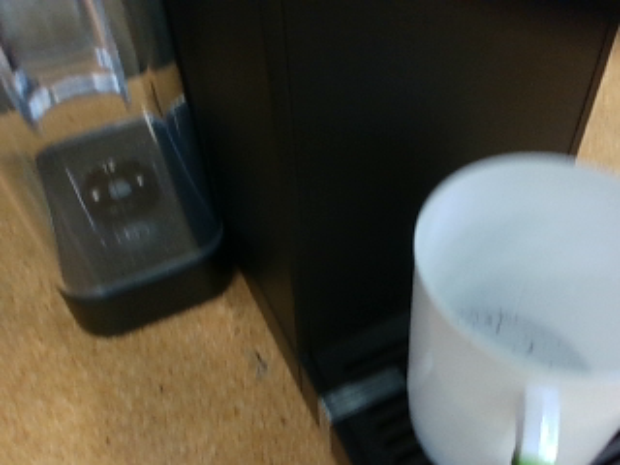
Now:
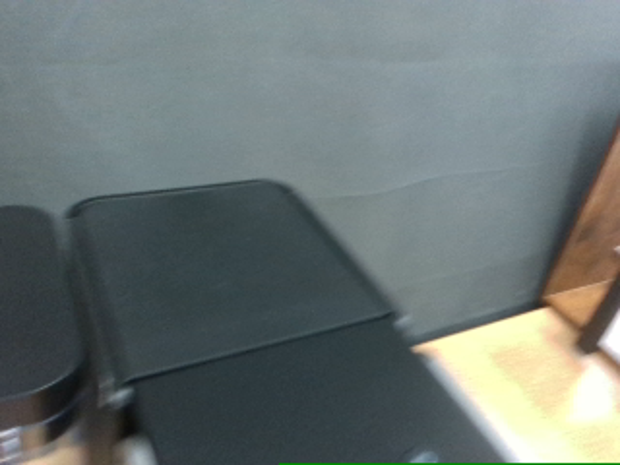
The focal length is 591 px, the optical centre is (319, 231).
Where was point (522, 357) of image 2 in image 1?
out of view
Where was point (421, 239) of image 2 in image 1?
out of view
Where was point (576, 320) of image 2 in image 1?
out of view
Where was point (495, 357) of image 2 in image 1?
out of view
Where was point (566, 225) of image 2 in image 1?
out of view
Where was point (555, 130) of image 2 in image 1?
out of view
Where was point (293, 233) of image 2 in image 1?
out of view
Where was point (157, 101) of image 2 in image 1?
out of view
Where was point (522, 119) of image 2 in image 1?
out of view
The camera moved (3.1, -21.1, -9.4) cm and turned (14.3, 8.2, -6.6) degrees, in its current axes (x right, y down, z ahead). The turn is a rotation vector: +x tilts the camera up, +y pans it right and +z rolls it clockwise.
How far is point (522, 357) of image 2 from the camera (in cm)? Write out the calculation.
In image 1: out of view, so can't triangulate
Depth ~ 71.0 cm
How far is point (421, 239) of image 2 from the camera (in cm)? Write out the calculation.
In image 1: out of view, so can't triangulate
Depth ~ 67.0 cm
